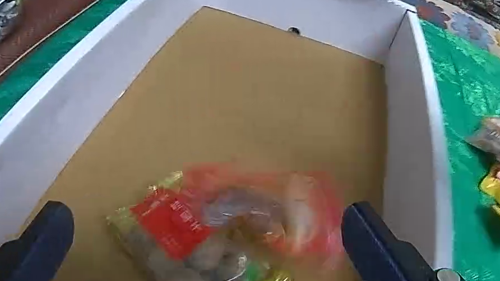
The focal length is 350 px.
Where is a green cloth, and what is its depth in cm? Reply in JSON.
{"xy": [476, 85], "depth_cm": 46.1}
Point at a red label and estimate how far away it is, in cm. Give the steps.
Pixel: (165, 214)
Edges: (153, 237), (188, 205)
Span in the image = √((188 - 153)² + (237 - 205)²) = 47 px
Physical span ≈ 3.3 cm
Distance = focal length · physical span / span in the image = 350 · 3.3 / 47 = 24.6 cm
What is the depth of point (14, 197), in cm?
22.7
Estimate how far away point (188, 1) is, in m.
0.45
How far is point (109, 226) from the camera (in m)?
0.26
